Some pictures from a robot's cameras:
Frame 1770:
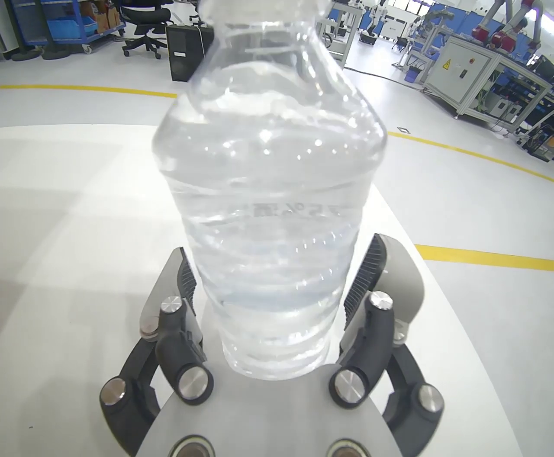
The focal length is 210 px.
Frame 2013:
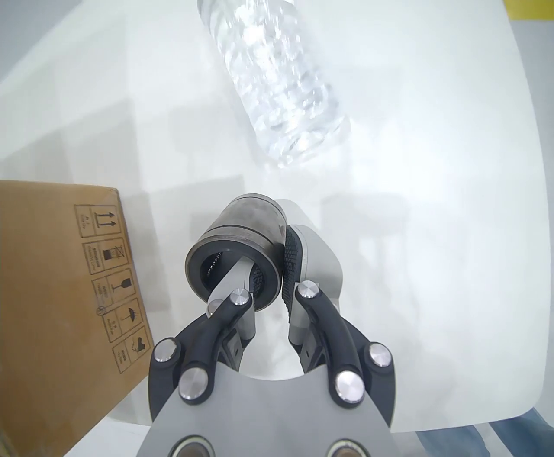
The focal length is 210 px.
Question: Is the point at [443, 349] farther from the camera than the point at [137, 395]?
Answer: No

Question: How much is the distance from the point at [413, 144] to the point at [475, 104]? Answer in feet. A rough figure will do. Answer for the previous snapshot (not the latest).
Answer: It comes to 8 feet.

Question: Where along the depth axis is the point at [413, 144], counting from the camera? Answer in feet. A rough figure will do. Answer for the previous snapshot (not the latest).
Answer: About 6 feet from the camera.

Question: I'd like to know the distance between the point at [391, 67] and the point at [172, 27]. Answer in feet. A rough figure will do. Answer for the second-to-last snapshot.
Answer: Looks like 14 feet.

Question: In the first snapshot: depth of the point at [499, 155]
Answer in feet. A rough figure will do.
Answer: Maybe 7 feet.

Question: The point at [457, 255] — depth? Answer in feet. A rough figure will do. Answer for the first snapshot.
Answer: The depth is 4 feet.

